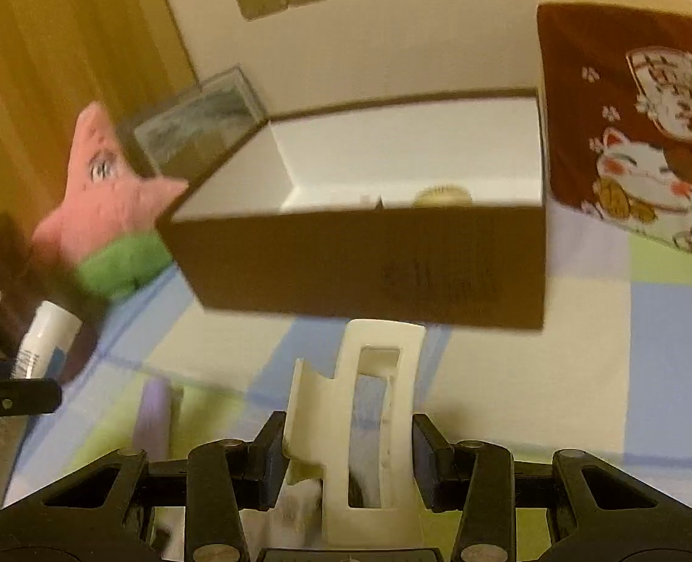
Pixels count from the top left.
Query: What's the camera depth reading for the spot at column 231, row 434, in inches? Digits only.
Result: 13.6
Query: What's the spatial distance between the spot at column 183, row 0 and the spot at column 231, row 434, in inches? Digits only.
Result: 27.4
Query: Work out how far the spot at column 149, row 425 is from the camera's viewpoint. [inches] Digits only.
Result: 13.7
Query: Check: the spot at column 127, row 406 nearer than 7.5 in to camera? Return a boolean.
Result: false
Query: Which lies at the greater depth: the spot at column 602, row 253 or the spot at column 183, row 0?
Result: spot at column 183, row 0
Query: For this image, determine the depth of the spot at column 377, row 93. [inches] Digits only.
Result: 25.5
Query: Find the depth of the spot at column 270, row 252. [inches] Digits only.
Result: 14.9
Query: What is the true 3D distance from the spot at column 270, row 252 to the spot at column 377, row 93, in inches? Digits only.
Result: 15.3
